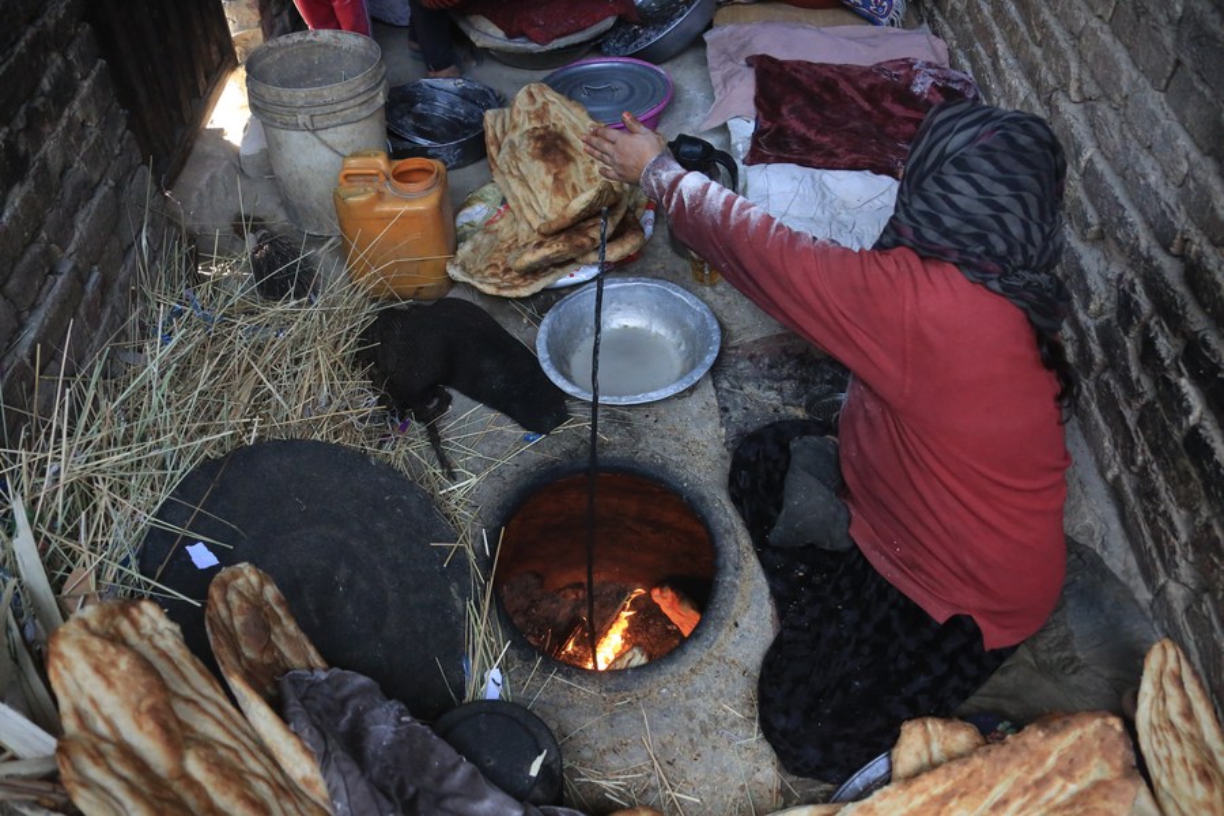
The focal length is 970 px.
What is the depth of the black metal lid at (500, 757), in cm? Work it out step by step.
Endpoints: (455, 707), (562, 802)
Actual size ≈ 32.1 cm
Apparent size = √((562 - 455)² + (802 - 707)²) = 143 px
Distance from the camera = focal length × actual size / apparent size = 970 × 32.1 / 143 = 217.7 cm
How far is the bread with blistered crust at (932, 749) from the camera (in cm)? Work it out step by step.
Endpoints: (891, 778), (985, 739)
Actual size ≈ 21.8 cm
Apparent size = √((985 - 891)² + (778 - 739)²) = 102 px
Distance from the camera = focal length × actual size / apparent size = 970 × 21.8 / 102 = 207.3 cm
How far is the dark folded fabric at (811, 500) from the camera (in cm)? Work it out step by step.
Endpoints: (811, 435), (811, 546)
Actual size ≈ 29.8 cm
Apparent size = 546 - 435 = 111 px
Distance from the camera = focal length × actual size / apparent size = 970 × 29.8 / 111 = 260.4 cm
